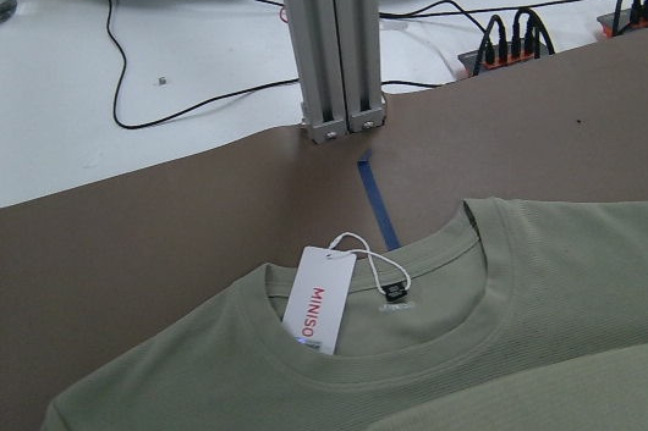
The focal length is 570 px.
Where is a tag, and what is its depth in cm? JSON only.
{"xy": [320, 288], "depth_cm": 41.3}
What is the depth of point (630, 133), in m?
0.466
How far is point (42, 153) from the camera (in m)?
0.652
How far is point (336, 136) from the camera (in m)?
0.481
